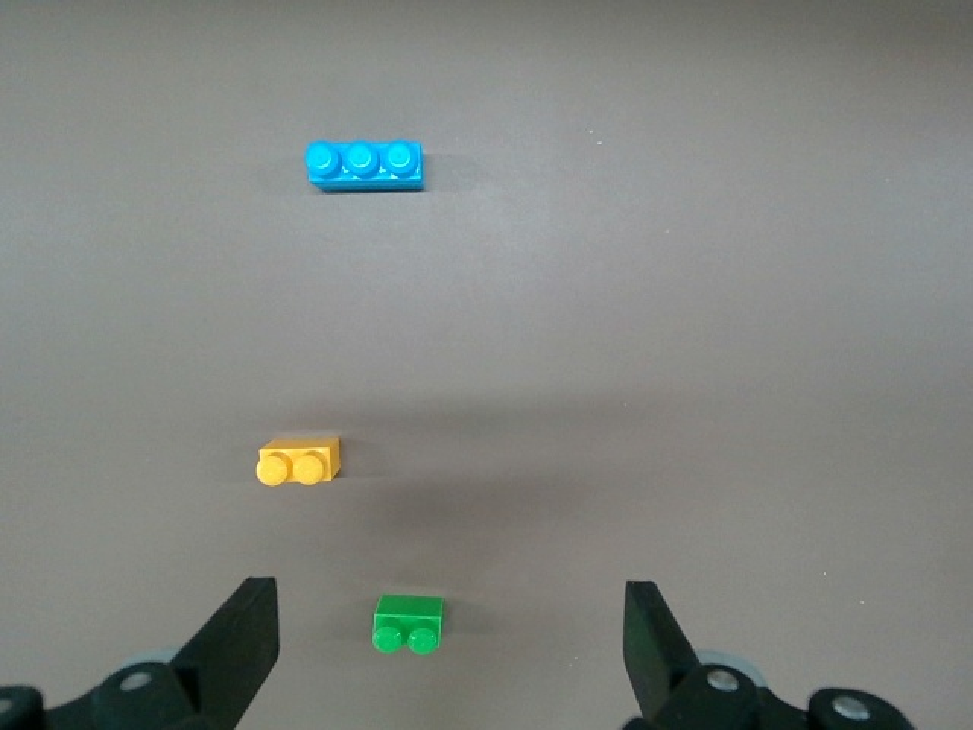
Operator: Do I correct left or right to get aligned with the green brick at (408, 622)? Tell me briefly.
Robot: Left for the green brick at (408, 622).
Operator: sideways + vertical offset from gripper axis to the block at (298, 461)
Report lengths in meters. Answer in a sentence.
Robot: The gripper should go 0.156 metres to the left and 0.045 metres down.
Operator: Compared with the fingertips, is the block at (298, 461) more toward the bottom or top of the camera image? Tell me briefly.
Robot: The block at (298, 461) is closer to the top edge than the fingertips.
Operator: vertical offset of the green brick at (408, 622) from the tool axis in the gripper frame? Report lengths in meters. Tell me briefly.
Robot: It's 0.206 metres down in the gripper's frame.
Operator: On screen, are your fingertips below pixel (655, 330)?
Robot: Yes.
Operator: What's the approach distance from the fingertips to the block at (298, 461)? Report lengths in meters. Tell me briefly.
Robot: The block at (298, 461): 0.339 metres.
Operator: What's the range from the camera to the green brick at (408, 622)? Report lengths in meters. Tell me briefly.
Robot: 0.550 metres or so.
